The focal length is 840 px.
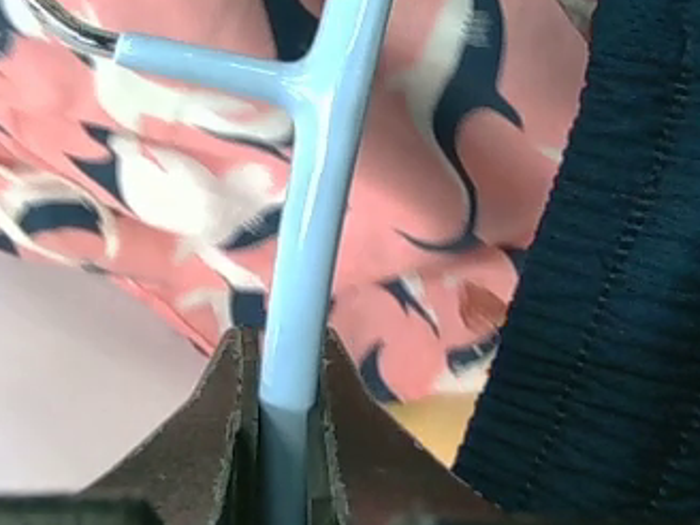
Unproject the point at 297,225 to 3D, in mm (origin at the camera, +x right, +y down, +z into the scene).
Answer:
(-6, -5, 102)

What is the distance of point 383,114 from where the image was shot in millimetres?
277

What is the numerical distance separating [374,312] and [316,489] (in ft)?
1.668

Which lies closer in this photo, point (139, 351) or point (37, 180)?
point (37, 180)

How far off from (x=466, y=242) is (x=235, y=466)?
259mm

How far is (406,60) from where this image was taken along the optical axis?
279 mm

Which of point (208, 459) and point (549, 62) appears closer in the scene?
point (208, 459)

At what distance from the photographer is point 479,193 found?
326mm

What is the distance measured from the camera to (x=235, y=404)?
0.107 meters

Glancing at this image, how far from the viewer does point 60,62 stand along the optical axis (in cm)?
26.4

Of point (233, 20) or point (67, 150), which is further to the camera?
point (67, 150)

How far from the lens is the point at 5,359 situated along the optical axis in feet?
1.957

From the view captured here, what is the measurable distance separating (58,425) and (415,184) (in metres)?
0.426

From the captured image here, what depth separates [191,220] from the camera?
36.2 cm

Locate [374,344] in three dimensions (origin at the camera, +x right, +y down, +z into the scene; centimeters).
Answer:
(1.6, 5.7, 59.1)

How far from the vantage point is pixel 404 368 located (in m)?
0.574

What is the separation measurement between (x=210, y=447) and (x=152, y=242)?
0.379 metres
